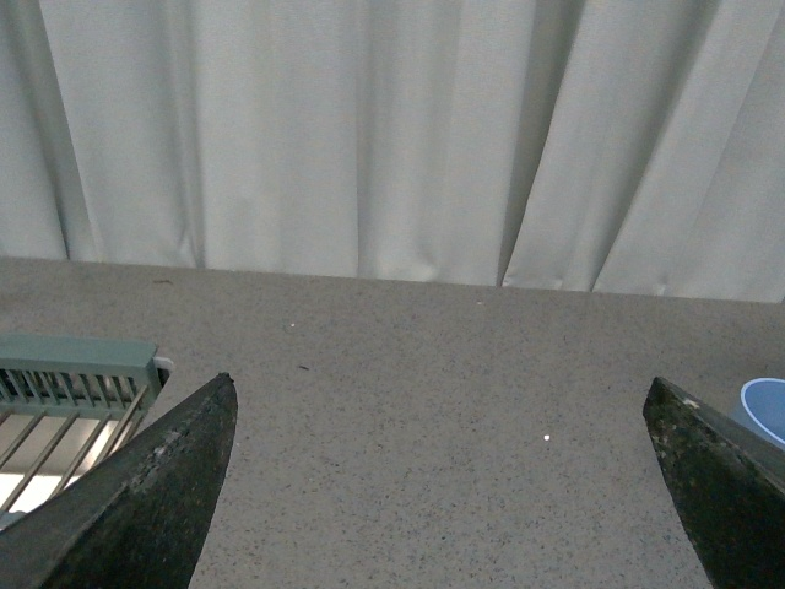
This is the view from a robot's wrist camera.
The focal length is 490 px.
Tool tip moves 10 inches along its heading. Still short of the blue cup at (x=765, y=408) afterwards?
Nope.

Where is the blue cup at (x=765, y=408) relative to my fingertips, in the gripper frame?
It's 0.288 metres right, 0.195 metres down and 0.213 metres forward in the gripper's frame.

